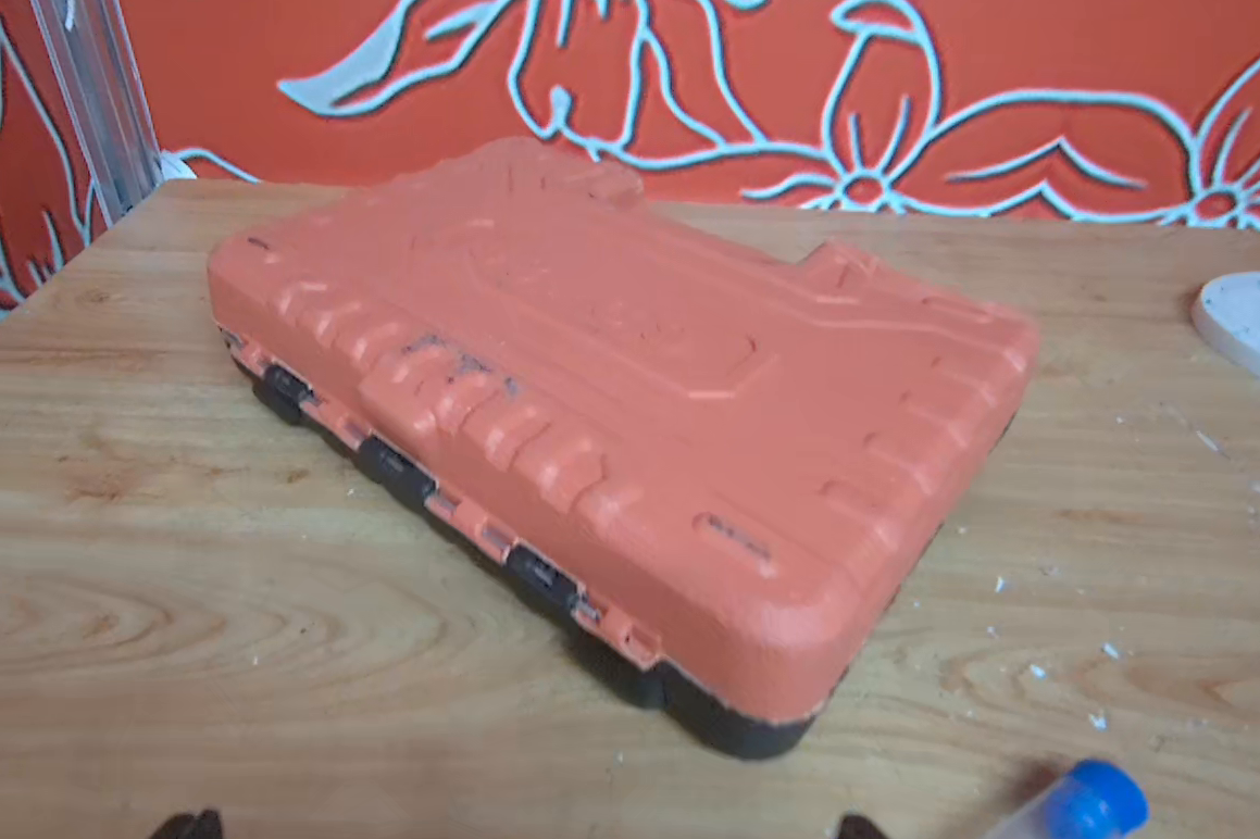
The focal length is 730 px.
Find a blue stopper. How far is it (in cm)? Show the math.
Pixel: (1094, 804)
Edge pixels: (1047, 830), (1134, 781)
Apparent size = sqrt((1134 - 1047)^2 + (830 - 781)^2) = 100 px
Physical size ≈ 2.3 cm
Distance = focal length * physical size / apparent size = 730 * 2.3 / 100 = 16.8 cm
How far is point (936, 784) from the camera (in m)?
0.188
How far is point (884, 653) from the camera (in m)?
0.219
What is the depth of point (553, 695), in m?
0.206
